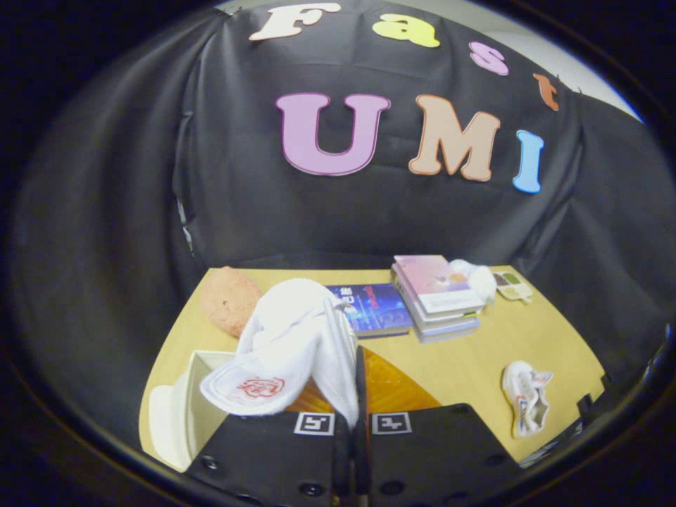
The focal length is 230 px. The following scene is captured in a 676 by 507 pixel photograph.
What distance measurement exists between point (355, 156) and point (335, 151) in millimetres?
61

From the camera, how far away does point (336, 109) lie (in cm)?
54.7

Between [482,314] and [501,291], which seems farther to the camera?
[501,291]

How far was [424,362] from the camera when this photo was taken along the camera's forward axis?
393 mm

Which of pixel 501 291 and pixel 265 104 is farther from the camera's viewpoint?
pixel 501 291

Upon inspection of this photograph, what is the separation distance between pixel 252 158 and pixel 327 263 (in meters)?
0.473

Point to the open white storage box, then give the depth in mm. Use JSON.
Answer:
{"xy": [191, 395], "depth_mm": 183}

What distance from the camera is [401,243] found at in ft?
2.568

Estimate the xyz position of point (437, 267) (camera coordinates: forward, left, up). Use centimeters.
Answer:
(57.3, -26.4, -4.0)

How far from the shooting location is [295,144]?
59.7 centimetres

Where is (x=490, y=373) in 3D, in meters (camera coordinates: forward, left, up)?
(0.341, -0.315, -0.287)

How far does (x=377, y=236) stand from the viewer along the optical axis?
76.6cm

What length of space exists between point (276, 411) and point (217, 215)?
74.3 cm

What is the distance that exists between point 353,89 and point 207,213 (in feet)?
2.069

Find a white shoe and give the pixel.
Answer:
(288, 344)

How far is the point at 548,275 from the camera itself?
79.5 centimetres

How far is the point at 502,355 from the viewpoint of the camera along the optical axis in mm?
383

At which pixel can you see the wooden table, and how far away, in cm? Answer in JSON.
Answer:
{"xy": [462, 359], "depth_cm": 39.2}

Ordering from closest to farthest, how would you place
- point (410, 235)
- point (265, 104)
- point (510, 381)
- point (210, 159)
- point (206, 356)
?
point (206, 356)
point (510, 381)
point (265, 104)
point (210, 159)
point (410, 235)

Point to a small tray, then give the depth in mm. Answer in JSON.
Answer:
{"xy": [512, 286], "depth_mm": 622}

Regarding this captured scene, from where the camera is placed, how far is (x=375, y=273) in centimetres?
68.8

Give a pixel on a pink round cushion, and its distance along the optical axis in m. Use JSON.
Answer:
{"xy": [229, 300], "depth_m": 0.423}

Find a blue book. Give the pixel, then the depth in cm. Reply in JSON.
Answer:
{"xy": [372, 305], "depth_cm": 49.7}
